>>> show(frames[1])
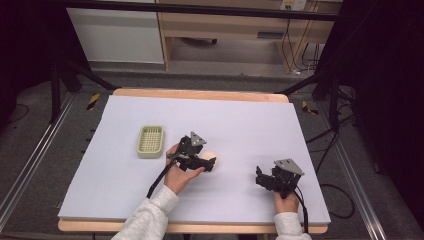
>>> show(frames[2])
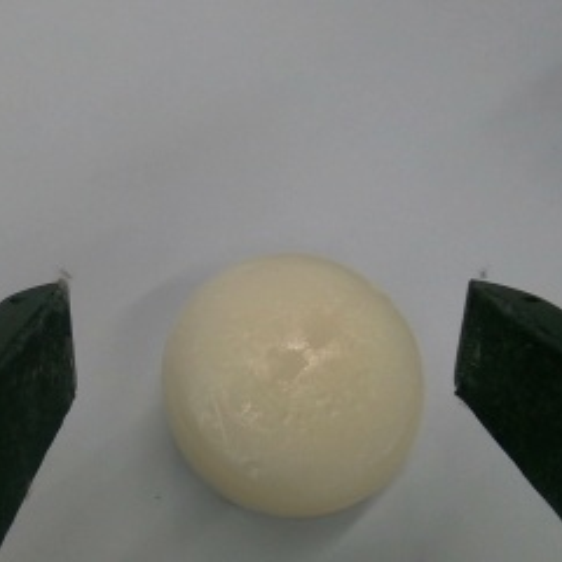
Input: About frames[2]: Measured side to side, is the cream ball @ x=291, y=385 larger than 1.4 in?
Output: yep
